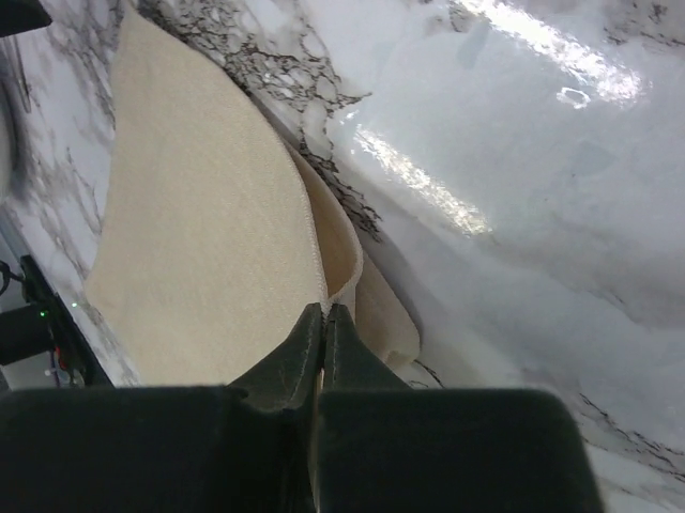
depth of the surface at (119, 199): 0.311 m
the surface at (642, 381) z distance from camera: 0.125 m
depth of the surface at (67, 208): 0.409 m
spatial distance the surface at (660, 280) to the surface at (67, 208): 0.469 m
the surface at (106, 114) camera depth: 0.307 m
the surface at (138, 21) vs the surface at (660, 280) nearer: The surface at (660, 280)
